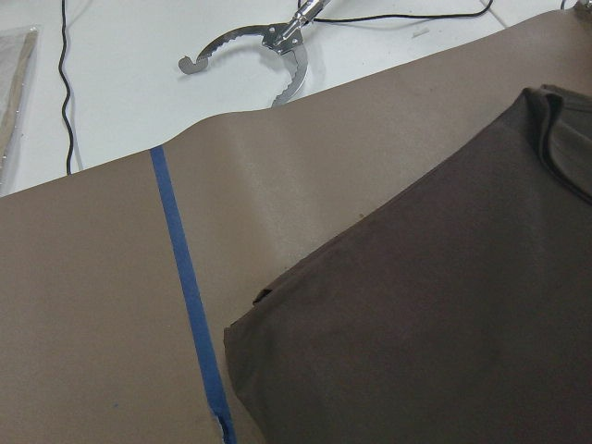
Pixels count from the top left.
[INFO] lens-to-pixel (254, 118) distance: 33.6 cm
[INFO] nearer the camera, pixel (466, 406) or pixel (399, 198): pixel (466, 406)
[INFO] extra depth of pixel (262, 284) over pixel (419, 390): 3.7 cm
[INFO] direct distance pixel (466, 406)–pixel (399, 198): 13.2 cm
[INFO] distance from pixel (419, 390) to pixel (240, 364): 10.1 cm
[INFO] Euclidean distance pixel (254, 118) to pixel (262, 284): 13.7 cm
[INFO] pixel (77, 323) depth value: 27.1 cm
